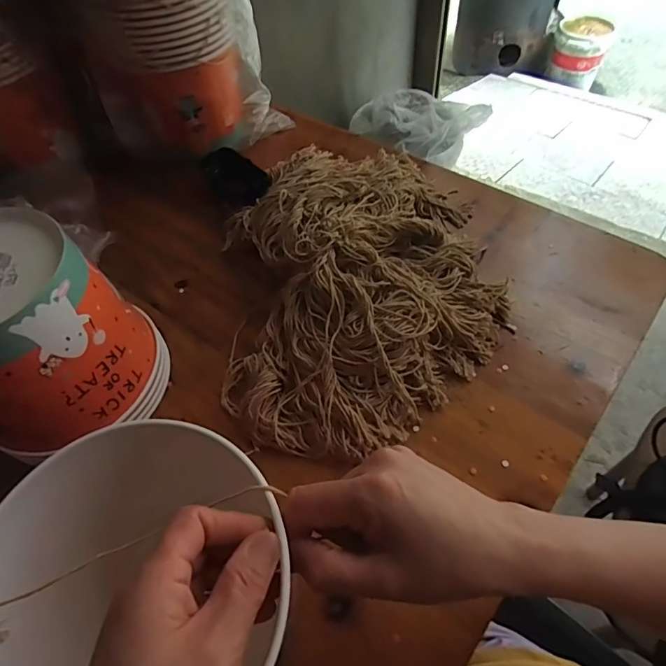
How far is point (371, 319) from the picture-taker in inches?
15.24

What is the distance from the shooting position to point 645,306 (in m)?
0.45

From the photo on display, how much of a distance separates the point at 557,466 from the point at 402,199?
0.31 metres

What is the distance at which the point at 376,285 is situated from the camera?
40.7 cm

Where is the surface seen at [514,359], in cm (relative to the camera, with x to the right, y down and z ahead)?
(17.1, 2.5, 43.0)

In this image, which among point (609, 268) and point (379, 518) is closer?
point (379, 518)

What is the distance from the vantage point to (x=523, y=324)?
445mm

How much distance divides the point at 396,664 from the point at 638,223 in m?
1.69

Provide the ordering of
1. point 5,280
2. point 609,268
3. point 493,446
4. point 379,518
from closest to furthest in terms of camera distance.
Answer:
point 379,518, point 5,280, point 493,446, point 609,268

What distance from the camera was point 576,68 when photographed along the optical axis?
7.258 ft

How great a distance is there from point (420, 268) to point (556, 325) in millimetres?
142

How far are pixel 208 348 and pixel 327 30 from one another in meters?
0.92

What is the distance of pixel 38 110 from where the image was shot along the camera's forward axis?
0.56 metres

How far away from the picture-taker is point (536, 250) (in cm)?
50.1

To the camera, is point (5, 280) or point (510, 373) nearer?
point (5, 280)

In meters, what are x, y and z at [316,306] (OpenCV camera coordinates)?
(-0.015, -0.023, 0.409)

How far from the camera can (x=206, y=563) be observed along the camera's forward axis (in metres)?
0.23

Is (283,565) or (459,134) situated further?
(459,134)

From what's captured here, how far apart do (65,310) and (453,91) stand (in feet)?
7.81

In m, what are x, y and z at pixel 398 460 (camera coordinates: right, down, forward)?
(0.034, 0.067, 0.239)

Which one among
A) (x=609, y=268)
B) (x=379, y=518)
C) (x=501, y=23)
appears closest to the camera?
(x=379, y=518)

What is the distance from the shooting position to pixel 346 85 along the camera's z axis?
119.9 cm

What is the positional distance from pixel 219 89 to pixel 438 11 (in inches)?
38.44
